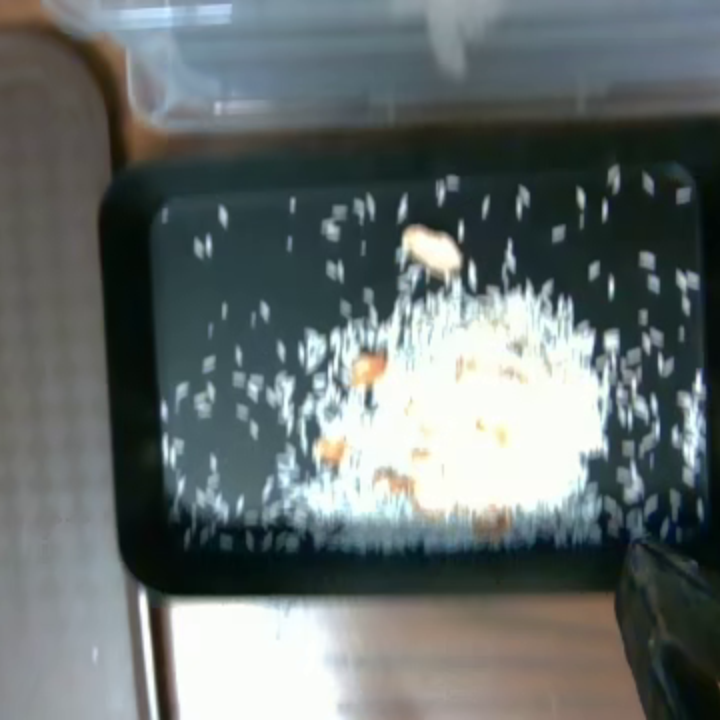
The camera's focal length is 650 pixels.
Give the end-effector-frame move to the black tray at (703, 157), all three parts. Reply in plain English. Estimate: 17.5 cm to the right, 3.5 cm up and 21.4 cm forward.
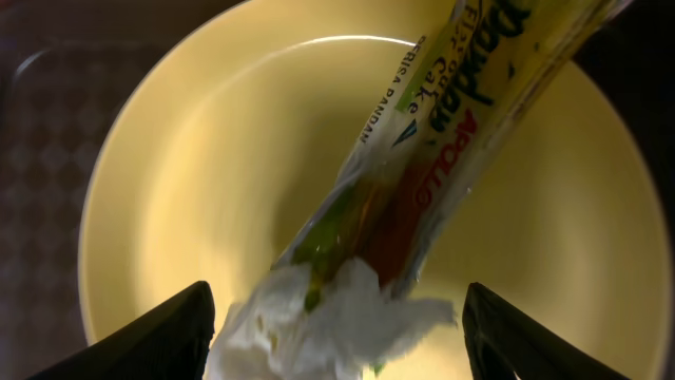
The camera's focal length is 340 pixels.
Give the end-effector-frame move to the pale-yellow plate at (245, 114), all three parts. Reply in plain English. Estimate: 3.4 cm to the left, 4.2 cm up and 5.9 cm forward.
